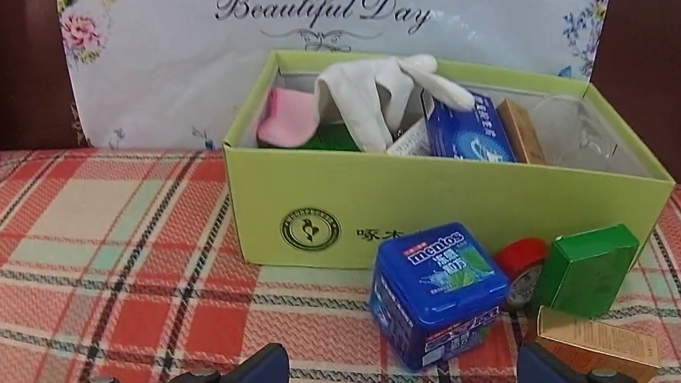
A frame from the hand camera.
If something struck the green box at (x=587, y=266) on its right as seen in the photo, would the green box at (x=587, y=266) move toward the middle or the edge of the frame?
the middle
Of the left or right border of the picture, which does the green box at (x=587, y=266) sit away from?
left
